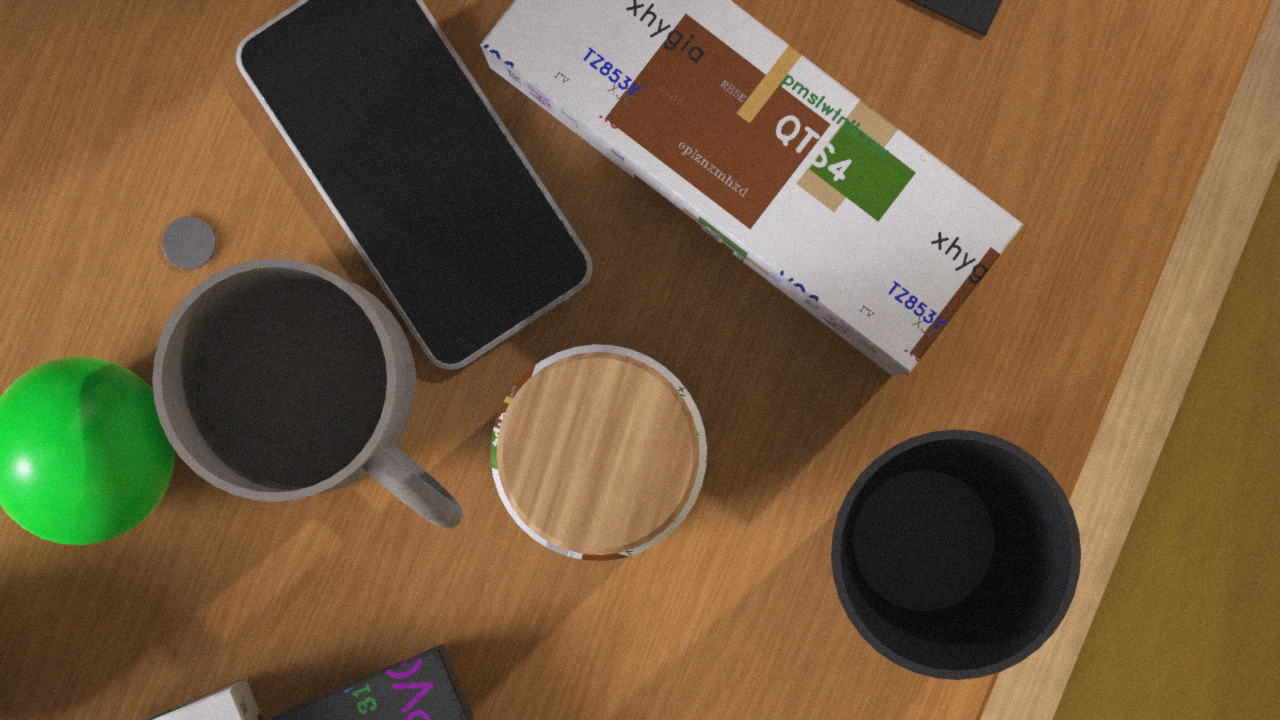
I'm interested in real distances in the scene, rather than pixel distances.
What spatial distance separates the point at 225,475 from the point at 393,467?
59 millimetres

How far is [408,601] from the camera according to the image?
1.052 meters

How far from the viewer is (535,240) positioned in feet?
3.433

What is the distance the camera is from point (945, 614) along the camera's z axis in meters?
1.036

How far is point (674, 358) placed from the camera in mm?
1054

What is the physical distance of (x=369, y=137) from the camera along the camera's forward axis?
1047mm

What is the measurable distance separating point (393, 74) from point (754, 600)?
232 mm

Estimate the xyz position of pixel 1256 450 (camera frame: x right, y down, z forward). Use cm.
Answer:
(36.1, 5.3, 168.9)

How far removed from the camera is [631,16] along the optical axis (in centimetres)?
98.9

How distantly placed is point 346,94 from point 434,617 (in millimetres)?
193

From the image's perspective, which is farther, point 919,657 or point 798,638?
point 798,638

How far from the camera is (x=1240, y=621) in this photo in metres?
1.556

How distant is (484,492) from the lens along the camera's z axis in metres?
1.053

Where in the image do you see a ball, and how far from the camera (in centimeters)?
(81, 451), 98.7 centimeters

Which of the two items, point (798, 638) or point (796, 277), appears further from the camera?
point (798, 638)

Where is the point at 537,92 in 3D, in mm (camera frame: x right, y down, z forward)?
(-36, -93, 1006)

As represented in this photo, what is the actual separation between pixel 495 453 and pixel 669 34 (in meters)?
0.165

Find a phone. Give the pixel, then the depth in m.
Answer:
(416, 170), 1.047 m

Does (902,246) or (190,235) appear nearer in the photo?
(902,246)
